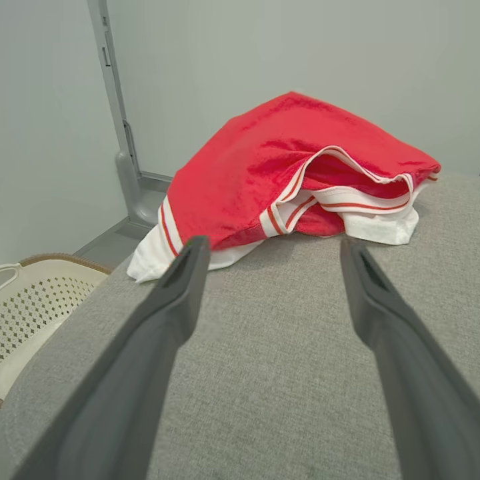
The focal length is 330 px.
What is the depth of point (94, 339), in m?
0.232
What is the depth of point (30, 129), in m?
0.551
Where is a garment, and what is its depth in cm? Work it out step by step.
Position in the image: (272, 167)
Edges: (166, 195), (430, 156)
Apparent size = √((430 − 166)² + (195 − 156)²) = 267 px
True size ≈ 26.0 cm
Depth = focal length × true size / apparent size = 330 × 26.0 / 267 = 32.1 cm
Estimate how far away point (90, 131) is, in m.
0.652
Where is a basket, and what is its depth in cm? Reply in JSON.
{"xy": [5, 314], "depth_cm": 60.4}
